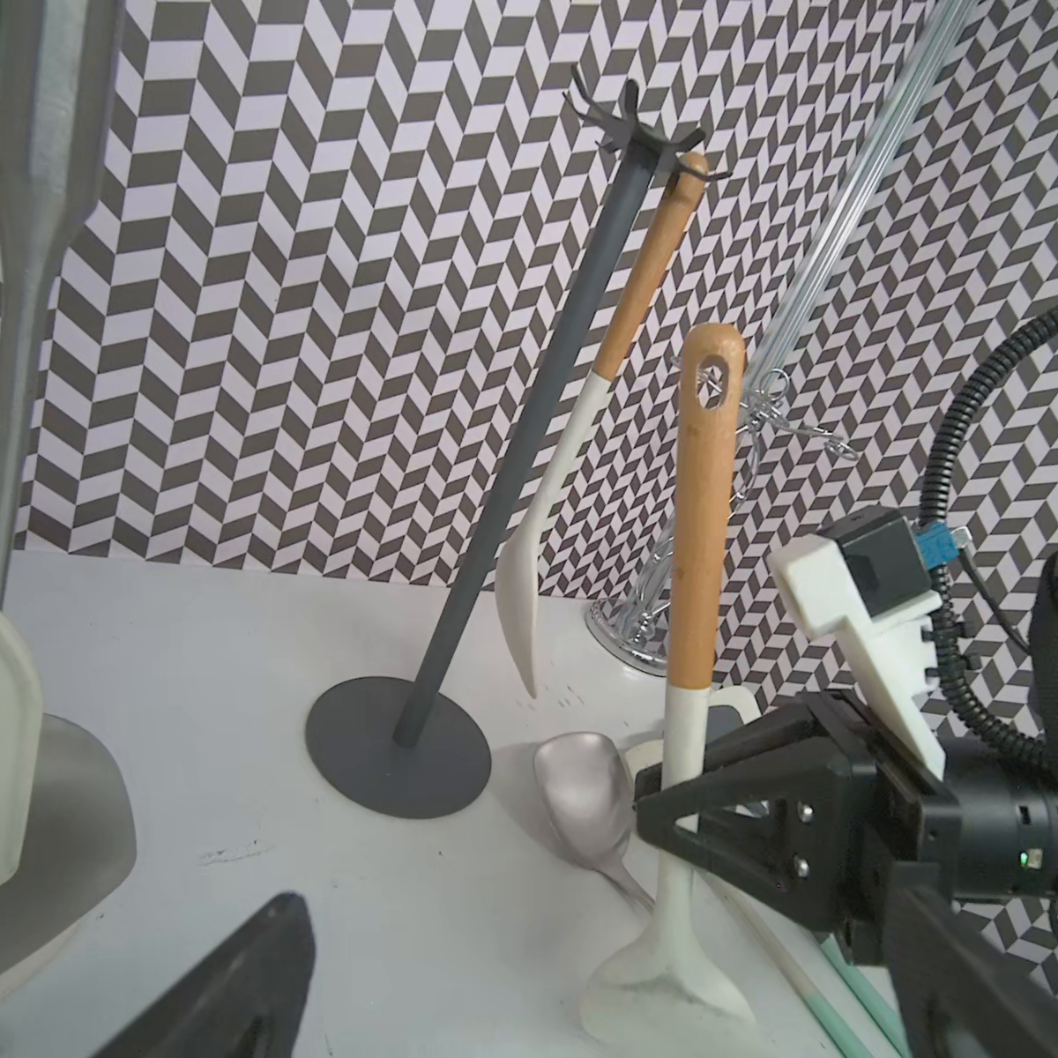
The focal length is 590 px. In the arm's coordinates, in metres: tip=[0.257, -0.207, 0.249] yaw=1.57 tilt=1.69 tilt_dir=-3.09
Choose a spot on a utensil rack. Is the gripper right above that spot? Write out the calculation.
Utensil rack: at (511, 479)
Going straight down, the gripper lands: below the image
Gap right in the image ≈ -0.035 m
Gap up in the image ≈ 0.304 m
Image right, in the arm's axes = (cos(yaw), sin(yaw)) = (cos(1.57), sin(1.57)) = (0.001, 1.000)
Image up, in the arm's axes = (-sin(yaw), cos(yaw)) = (-1.000, 0.001)
Move = gap right × image right + gap up × image up = -0.035 × (0.001, 1.000) + 0.304 × (-1.000, 0.001) = (-0.304, -0.035) m
New position = tip + move = (0.257, -0.207) + (-0.304, -0.035) = (-0.047, -0.242) m
Length of the move = √((-0.304)² + (-0.035)²) = 0.306 m
Lined up (within 0.02 m)? 0.306 ≥ 0.02, so no
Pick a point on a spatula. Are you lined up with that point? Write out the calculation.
Spatula: at (695, 568)
Going straight down, the gripper lands: below the image
Gap right in the image ≈ 0.040 m
Gap up in the image ≈ 0.135 m
Image right, in the arm's axes = (cos(yaw), sin(yaw)) = (cos(1.57), sin(1.57)) = (0.001, 1.000)
Image up, in the arm's axes = (-sin(yaw), cos(yaw)) = (-1.000, 0.001)
Move = gap right × image right + gap up × image up = 0.040 × (0.001, 1.000) + 0.135 × (-1.000, 0.001) = (-0.135, 0.040) m
New position = tip + move = (0.257, -0.207) + (-0.135, 0.040) = (0.122, -0.167) m
Length of the move = √((-0.135)² + 0.040²) = 0.141 m
Lined up (within 0.02 m)? 0.141 ≥ 0.02, so no
